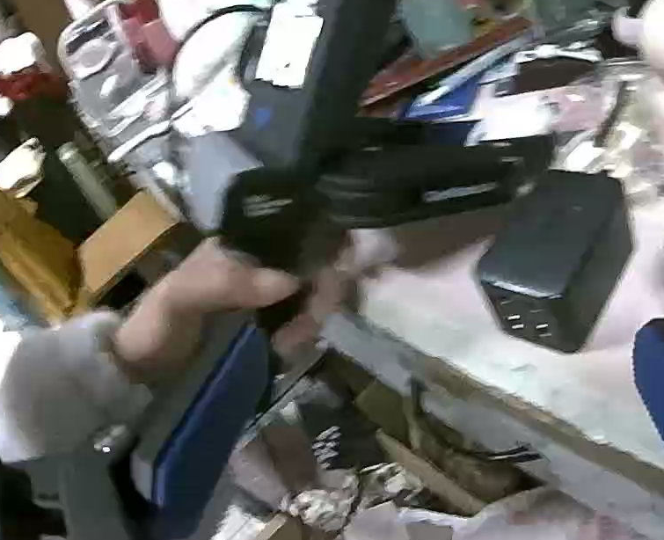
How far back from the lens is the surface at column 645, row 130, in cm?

It's about 21.7cm away.

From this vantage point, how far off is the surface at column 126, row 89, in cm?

About 86.8cm.

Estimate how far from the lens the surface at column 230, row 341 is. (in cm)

The surface at column 230, row 341 sits about 10.6cm away.

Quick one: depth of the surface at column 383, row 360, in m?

0.362m from the camera.

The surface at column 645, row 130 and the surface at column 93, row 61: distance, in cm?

roughly 99.5cm

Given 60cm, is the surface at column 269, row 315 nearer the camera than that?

yes

